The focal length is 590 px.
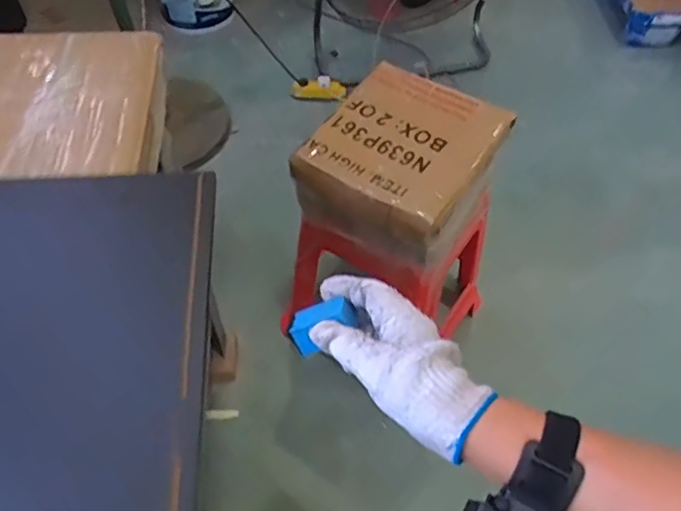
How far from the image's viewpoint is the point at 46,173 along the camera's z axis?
62.0cm

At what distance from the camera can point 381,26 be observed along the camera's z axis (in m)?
2.251

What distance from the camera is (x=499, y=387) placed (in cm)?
160.0

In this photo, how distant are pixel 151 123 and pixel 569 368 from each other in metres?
1.581

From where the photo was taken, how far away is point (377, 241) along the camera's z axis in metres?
1.035

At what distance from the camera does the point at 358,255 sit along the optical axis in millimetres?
1097

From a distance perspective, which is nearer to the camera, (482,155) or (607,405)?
(482,155)

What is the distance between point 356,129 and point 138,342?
511mm

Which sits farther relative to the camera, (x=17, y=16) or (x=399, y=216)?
(x=17, y=16)

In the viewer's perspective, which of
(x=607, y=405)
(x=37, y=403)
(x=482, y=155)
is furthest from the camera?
(x=607, y=405)

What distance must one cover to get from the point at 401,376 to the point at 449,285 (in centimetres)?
125.5

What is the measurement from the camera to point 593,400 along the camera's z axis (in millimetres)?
1876

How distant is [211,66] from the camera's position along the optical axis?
8.069 feet

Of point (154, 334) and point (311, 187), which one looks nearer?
point (154, 334)

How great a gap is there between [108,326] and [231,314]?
0.856 m

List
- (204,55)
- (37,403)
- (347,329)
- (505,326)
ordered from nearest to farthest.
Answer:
(347,329) → (37,403) → (505,326) → (204,55)

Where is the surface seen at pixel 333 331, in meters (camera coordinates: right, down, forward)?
(-0.005, 0.054, 0.418)

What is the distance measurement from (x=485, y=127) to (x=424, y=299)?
0.332 metres

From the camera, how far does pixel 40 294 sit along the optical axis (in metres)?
0.715

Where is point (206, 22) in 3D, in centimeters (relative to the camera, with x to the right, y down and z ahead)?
(-52.6, -91.5, 231.8)

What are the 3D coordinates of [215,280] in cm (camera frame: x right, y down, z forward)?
(-34.0, 6.7, 160.2)

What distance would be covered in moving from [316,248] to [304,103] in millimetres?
1003

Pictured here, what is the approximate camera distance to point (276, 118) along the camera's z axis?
1972 millimetres
